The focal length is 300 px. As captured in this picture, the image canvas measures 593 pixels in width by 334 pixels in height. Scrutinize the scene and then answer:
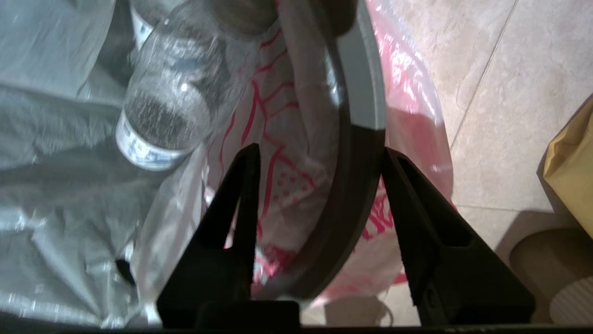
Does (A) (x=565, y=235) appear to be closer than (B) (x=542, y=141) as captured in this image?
No

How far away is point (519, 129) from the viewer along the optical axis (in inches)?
17.13

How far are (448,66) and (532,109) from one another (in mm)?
151

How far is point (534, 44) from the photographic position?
37.6cm

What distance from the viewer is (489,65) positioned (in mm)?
386

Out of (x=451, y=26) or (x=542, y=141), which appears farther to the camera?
(x=542, y=141)

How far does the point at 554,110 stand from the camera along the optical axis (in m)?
0.424

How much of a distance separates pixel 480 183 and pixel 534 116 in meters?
0.121

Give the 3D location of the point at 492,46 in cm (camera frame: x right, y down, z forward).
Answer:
(24.8, -15.1, 37.4)

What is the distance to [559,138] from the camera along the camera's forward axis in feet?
1.451

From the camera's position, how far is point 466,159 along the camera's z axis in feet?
1.497

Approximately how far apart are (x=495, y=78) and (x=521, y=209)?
26.2 centimetres

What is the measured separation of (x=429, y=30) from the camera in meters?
0.360

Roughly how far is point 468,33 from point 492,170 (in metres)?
0.223

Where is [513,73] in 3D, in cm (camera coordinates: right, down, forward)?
(28.9, -12.3, 39.3)

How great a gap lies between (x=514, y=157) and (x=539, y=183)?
0.269ft

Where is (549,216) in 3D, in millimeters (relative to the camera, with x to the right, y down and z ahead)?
(453, 91, 528)

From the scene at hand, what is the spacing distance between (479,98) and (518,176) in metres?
0.170

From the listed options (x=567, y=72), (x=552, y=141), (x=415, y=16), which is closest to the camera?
(x=415, y=16)

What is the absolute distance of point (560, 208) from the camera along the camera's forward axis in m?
0.521

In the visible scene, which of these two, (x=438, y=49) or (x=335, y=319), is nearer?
(x=438, y=49)

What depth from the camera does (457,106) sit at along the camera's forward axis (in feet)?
1.354

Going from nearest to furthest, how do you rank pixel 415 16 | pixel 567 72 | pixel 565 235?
pixel 415 16, pixel 567 72, pixel 565 235
